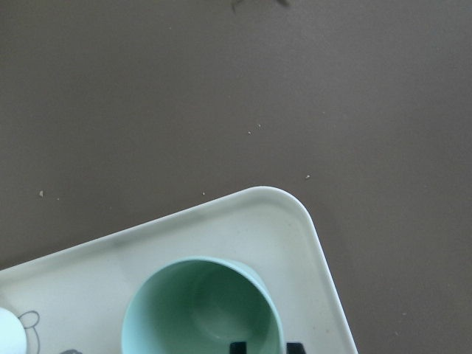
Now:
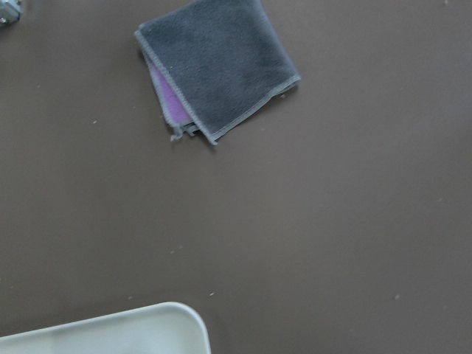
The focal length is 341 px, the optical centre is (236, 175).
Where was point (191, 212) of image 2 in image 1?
[267, 83]
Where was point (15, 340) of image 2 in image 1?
[69, 262]
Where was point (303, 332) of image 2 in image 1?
[435, 212]
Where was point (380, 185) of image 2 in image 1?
out of view
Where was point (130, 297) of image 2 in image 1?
[203, 196]
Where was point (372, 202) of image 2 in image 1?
out of view
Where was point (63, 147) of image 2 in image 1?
[102, 30]
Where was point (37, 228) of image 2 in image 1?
[82, 129]
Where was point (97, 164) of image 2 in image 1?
[145, 44]
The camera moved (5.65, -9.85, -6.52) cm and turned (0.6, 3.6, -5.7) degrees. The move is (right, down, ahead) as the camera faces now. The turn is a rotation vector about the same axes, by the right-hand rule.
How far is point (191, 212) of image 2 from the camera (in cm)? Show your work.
In image 1: (267, 83)
Lens distortion: small
Corrected for the turn = (267, 83) rotated by (-0.6, -3.6, 5.7) degrees = (254, 90)
Parallax in y = 90 − 212 = -122 px
Pixels from centre = 90 − 175 = -85 px
Depth = (focal length × move down − pixels from centre × move ahead) ÷ parallax = (341 × (-9.85) − (-85) × (-6.52)) ÷ (-122) = (-3358.85 − 554.2) ÷ (-122) = -3913.05 ÷ (-122) = 32.1 cm
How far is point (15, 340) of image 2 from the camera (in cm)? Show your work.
In image 1: (69, 262)
Lens distortion: small
Corrected for the turn = (69, 262) rotated by (-0.6, -3.6, 5.7) degrees = (33, 250)
Parallax in y = 250 − 340 = -90 px
Pixels from centre = 250 − 175 = 75 px
Depth = (focal length × move down − pixels from centre × move ahead) ÷ parallax = (341 × (-9.85) − 75 × (-6.52)) ÷ (-90) = (-3358.85 − (-489)) ÷ (-90) = -2869.85 ÷ (-90) = 31.9 cm
